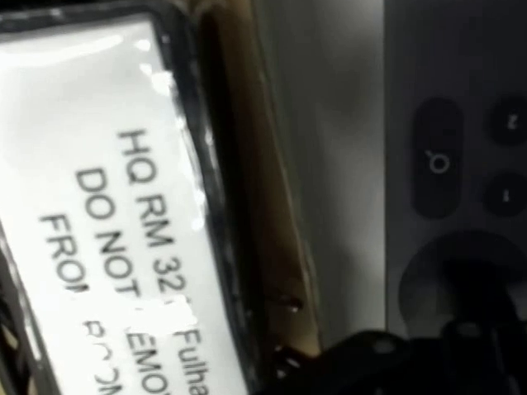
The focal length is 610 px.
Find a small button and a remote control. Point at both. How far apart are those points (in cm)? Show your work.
Small button: at (513, 116), depth ≈ 15.2 cm
Remote control: at (480, 12), depth ≈ 14.4 cm
Difference in the image plane ≈ 2.5 cm
Depth difference = 15.2 − 14.4 = 0.8 cm
Distance = √(difference in the image plane² + depth difference²) = √(2.5² + 0.8²) = 2.6 cm
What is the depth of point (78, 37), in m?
0.10
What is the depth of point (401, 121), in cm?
15.3
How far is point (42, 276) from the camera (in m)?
0.12
